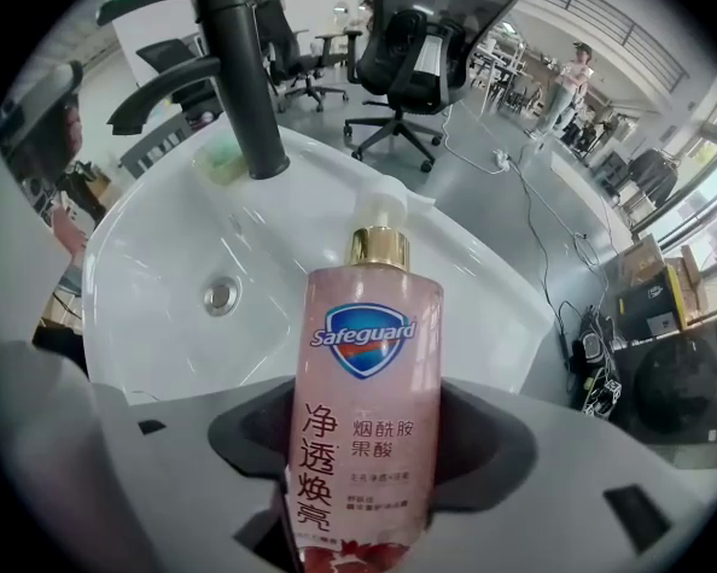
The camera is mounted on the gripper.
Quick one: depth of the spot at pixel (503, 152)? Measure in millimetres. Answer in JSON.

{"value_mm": 1099}

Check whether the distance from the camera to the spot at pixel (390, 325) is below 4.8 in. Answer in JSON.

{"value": true}

